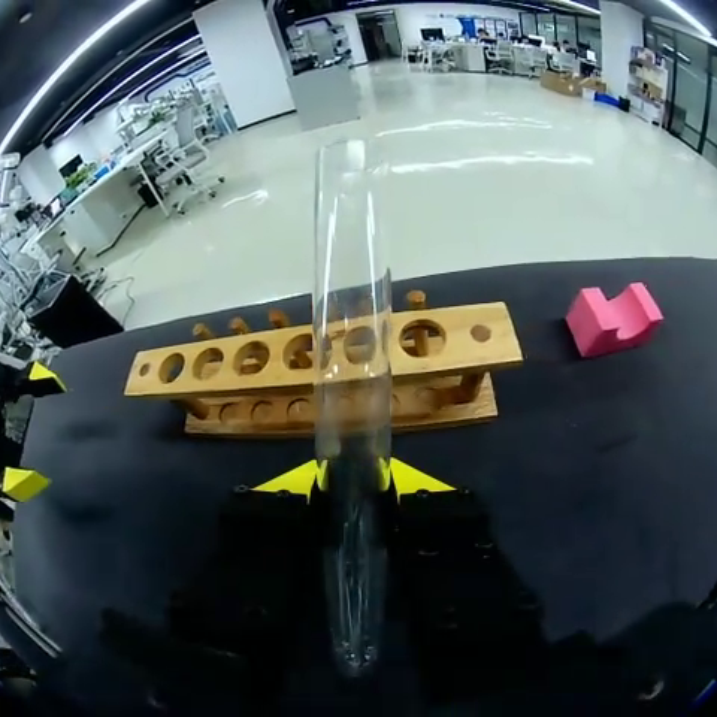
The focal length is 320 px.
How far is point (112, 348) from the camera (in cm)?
32.0
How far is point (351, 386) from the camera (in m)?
0.095
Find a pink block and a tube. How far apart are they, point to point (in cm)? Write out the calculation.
Pink block: at (602, 324), depth ≈ 18.0 cm
Tube: at (354, 284), depth ≈ 10.0 cm
Difference in the image plane ≈ 17.6 cm
Depth difference = 18.0 - 10.0 = 8.0 cm
Distance = √(difference in the image plane² + depth difference²) = √(17.6² + 8.0²) = 19.3 cm
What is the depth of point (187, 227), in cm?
212.5
